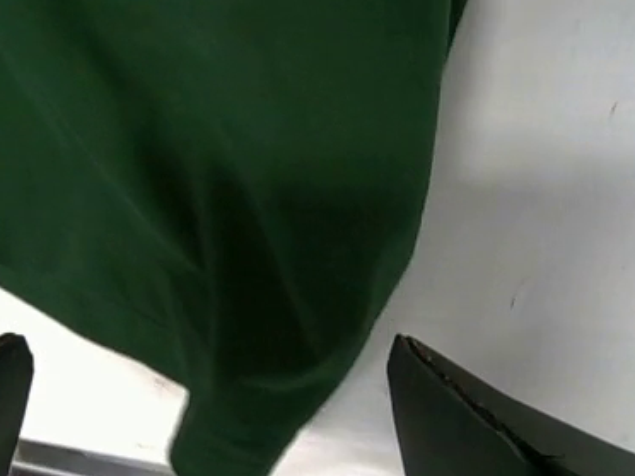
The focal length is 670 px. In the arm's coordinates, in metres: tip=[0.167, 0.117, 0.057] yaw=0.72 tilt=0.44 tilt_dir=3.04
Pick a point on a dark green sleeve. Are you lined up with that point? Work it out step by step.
Dark green sleeve: pixel (132, 84)
Spot straight below the gripper: (239, 295)
Gap right in the picture ≈ -0.033 m
Gap up in the picture ≈ 0.045 m
Picture right, in the arm's axes = (cos(yaw), sin(yaw)) = (cos(0.72), sin(0.72)) = (0.752, 0.659)
Picture up, in the arm's axes = (-sin(yaw), cos(yaw)) = (-0.659, 0.752)
Move = gap right * picture right + gap up * picture up = -0.033 * (0.752, 0.659) + 0.045 * (-0.659, 0.752) = (-0.054, 0.012) m
Goal = tip + move = (0.167, 0.117) + (-0.054, 0.012) = (0.113, 0.129) m
Distance to move = sqrt((-0.054)^2 + 0.012^2) = 0.055 m
Lined up (within 0.02 m)? 0.055 >= 0.02, so no
